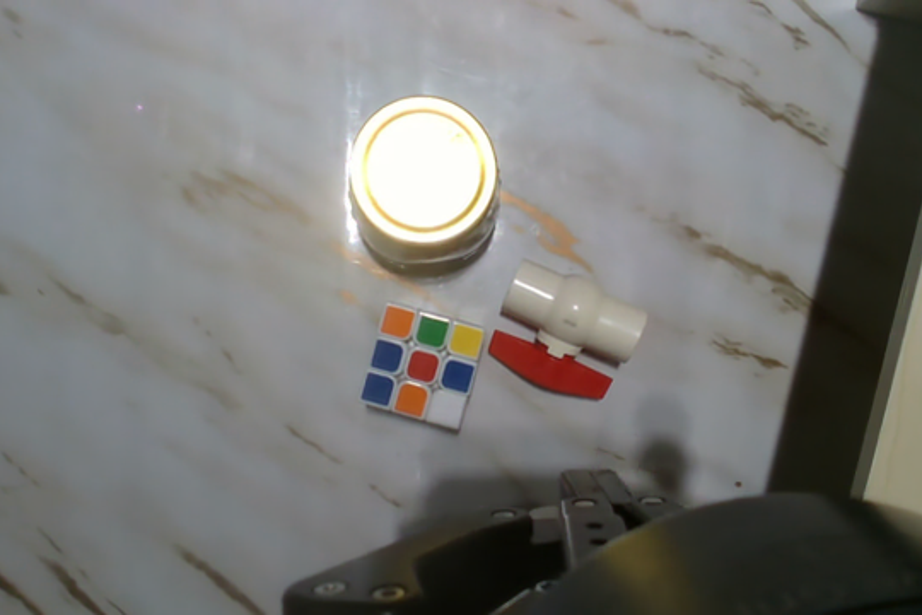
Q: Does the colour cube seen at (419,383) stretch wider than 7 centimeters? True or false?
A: False.
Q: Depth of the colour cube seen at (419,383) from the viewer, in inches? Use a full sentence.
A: The z-distance from the camera to the colour cube seen at (419,383) is 15.7 inches.
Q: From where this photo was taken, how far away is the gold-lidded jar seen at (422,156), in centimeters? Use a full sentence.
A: In this image, the depth of the gold-lidded jar seen at (422,156) is roughly 36.7 centimeters.
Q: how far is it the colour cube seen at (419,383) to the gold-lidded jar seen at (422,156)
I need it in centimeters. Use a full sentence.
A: The straight-line distance between the colour cube seen at (419,383) and the gold-lidded jar seen at (422,156) is 11.6 centimeters.
